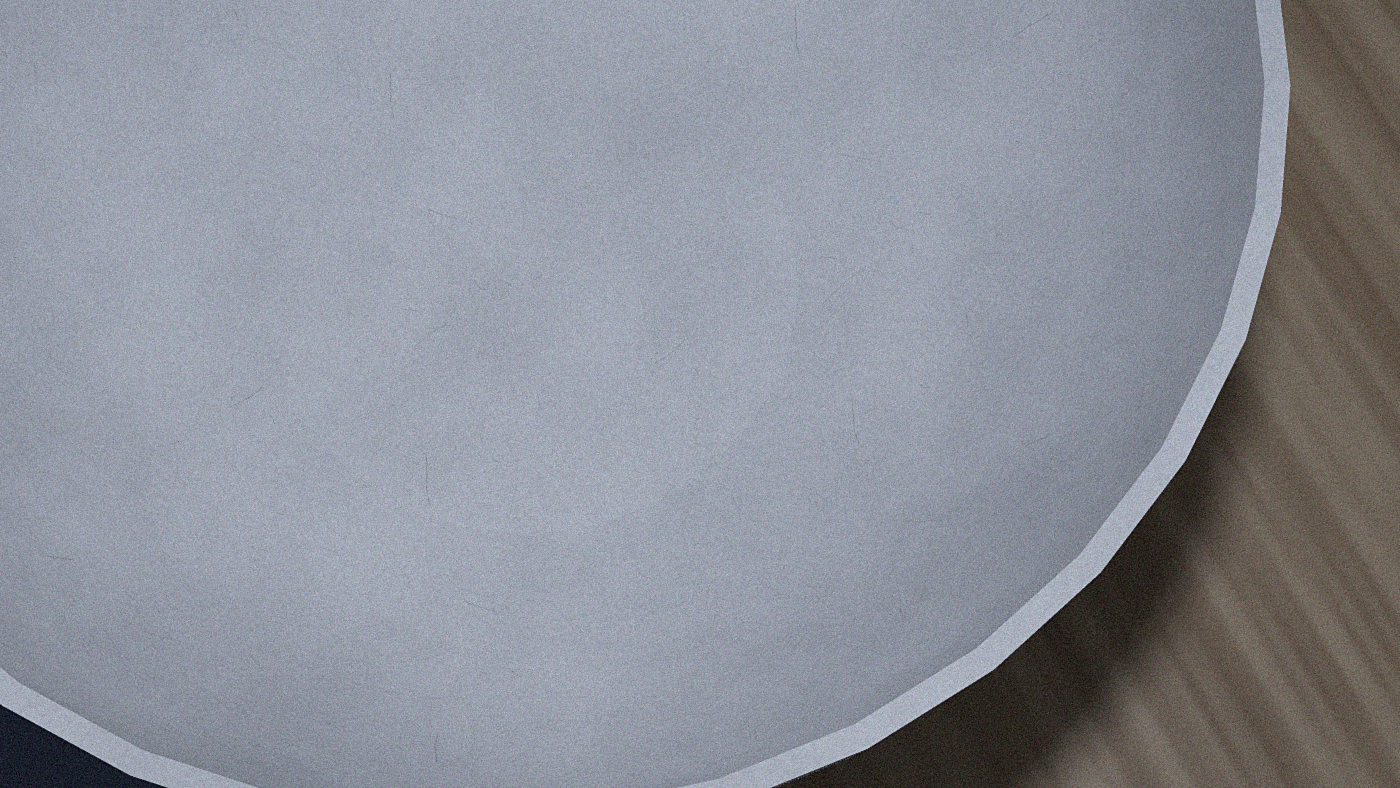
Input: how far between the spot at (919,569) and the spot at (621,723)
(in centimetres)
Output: 4.3
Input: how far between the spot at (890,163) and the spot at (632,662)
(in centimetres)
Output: 8.3
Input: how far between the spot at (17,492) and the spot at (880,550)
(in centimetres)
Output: 11.2
